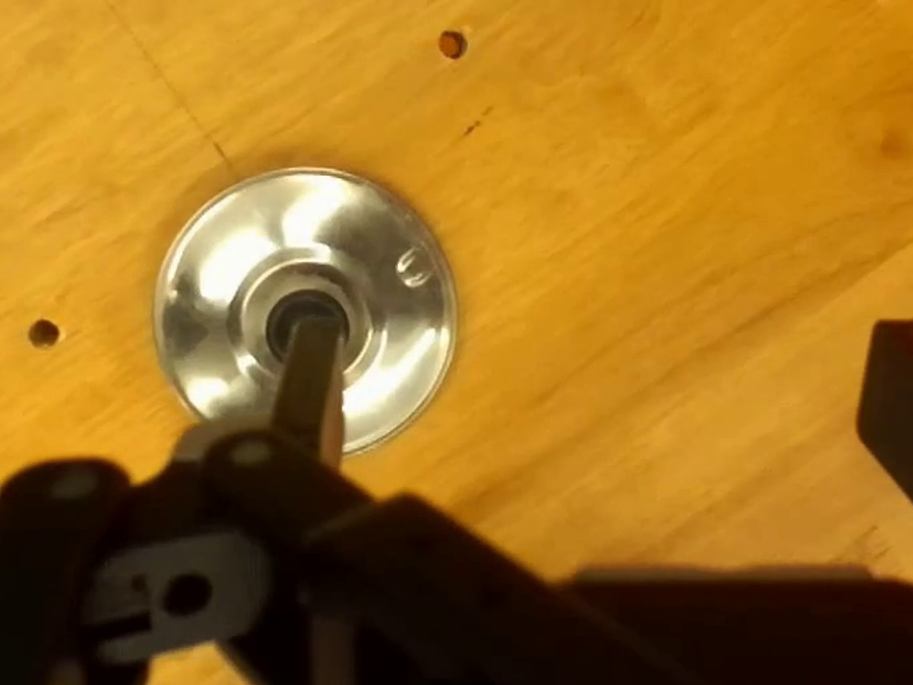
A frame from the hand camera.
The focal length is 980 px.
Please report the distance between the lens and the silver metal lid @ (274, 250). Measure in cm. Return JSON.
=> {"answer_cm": 30.4}
